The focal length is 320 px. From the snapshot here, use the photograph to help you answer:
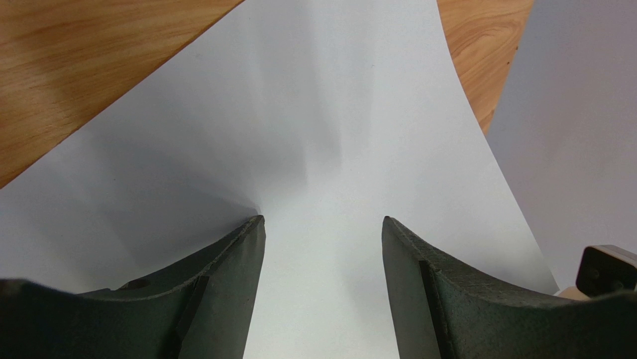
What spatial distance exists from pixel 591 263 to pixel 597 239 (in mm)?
214

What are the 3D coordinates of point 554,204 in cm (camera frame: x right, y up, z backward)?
(31.8, -2.9, -43.9)

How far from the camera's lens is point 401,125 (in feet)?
0.71

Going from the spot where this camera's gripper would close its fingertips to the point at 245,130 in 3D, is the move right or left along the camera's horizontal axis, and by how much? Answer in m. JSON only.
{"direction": "left", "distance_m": 0.028}

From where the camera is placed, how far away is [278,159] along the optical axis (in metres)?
0.14

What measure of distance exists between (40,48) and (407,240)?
0.11 m

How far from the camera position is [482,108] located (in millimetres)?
377

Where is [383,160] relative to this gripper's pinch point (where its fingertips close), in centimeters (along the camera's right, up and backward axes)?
(4.2, 3.4, -7.0)

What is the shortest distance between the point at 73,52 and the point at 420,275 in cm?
10.3

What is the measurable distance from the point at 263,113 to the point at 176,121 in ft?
0.11

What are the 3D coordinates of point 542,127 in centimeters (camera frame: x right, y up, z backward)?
(28.1, 7.1, -40.9)

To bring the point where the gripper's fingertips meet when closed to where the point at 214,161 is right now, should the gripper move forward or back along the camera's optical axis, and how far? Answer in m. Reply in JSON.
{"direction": "back", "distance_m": 0.034}

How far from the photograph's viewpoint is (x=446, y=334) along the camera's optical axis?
0.233ft

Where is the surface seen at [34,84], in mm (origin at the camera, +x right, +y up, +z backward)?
(-64, 22, -71)

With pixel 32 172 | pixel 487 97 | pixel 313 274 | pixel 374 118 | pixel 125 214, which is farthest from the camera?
pixel 487 97

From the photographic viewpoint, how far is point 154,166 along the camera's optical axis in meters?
0.10

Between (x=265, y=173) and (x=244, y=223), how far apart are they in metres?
0.02

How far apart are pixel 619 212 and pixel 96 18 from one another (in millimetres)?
531

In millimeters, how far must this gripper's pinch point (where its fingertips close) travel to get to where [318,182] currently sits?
31

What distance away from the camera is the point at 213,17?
94 mm

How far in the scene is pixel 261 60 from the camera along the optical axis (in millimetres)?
112

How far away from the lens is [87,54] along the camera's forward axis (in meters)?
0.08

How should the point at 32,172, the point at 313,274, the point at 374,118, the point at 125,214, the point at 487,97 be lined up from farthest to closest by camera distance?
the point at 487,97 > the point at 313,274 > the point at 374,118 > the point at 125,214 > the point at 32,172

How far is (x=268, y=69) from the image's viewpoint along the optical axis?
11.6 cm

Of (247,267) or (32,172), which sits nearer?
(32,172)

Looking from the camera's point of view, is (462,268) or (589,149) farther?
(589,149)

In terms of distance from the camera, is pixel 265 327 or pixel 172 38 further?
pixel 265 327
